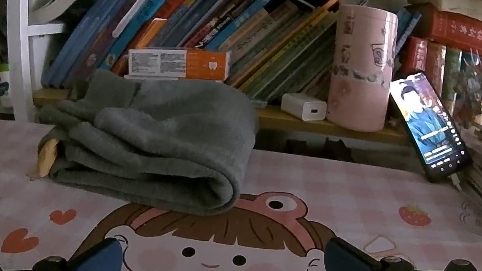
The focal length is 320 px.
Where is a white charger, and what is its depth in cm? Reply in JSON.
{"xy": [306, 106], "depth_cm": 39.8}
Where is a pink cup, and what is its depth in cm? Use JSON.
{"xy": [363, 71], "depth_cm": 34.8}
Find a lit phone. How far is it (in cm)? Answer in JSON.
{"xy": [429, 127], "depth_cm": 36.1}
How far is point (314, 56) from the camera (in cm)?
43.1
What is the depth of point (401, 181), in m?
0.340
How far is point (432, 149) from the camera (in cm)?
35.0
